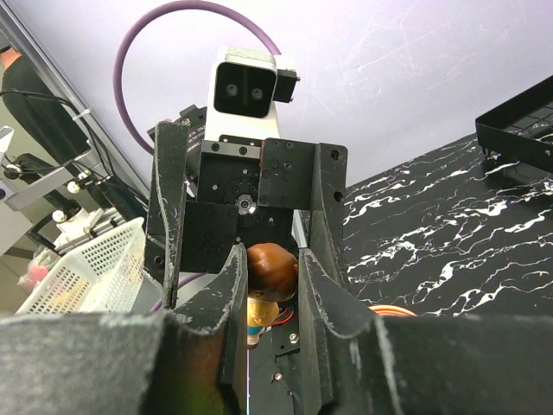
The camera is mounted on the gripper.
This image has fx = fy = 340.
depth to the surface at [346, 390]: 4.2 cm
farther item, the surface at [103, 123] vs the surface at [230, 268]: the surface at [103, 123]
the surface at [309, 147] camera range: 24.7 cm
